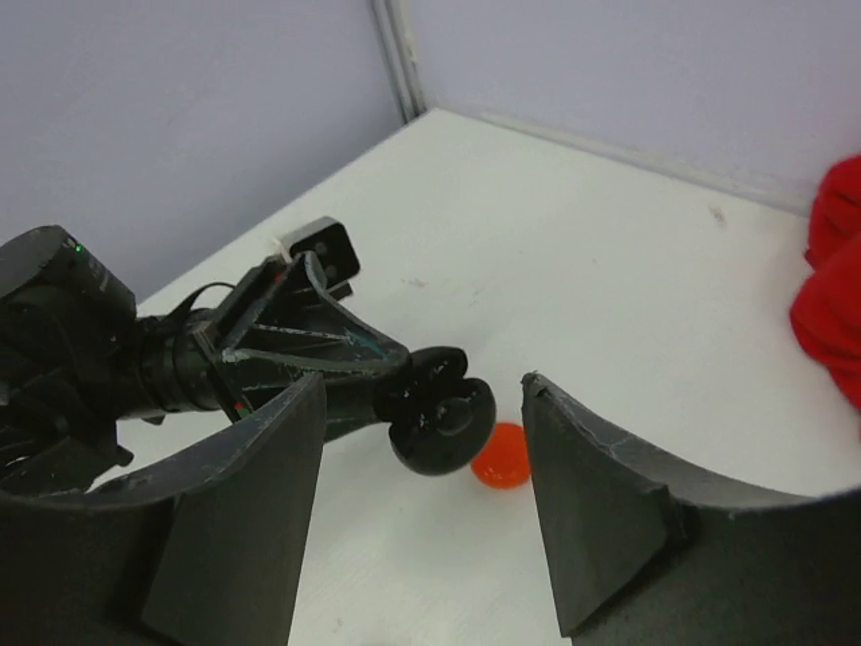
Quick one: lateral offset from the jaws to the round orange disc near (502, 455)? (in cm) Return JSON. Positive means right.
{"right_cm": 5.2}

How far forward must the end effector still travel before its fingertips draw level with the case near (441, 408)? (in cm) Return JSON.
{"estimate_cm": 3.0}

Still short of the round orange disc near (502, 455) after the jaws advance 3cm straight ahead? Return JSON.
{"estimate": true}

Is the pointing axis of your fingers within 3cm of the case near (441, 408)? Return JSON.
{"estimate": false}

